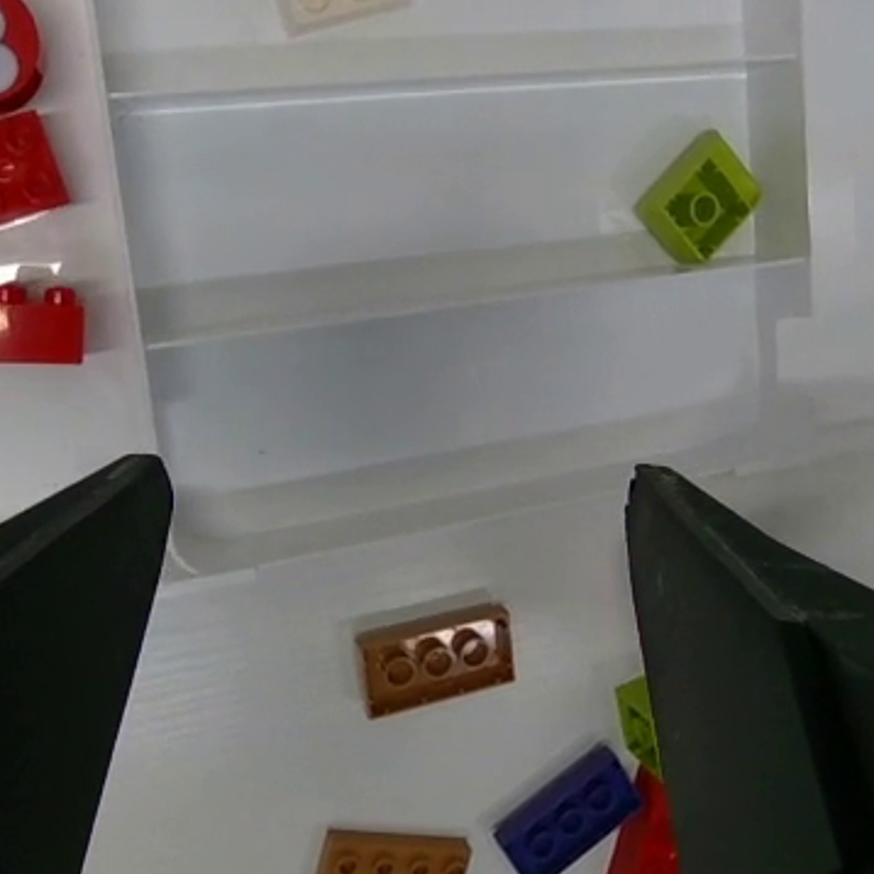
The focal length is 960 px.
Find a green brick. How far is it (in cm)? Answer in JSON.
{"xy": [704, 196], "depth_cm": 38.5}
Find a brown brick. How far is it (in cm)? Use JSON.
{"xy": [455, 653], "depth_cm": 39.2}
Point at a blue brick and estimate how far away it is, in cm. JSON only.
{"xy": [589, 799], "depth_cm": 41.9}
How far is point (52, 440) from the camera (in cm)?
33.6
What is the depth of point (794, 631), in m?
0.082
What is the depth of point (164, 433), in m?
0.347
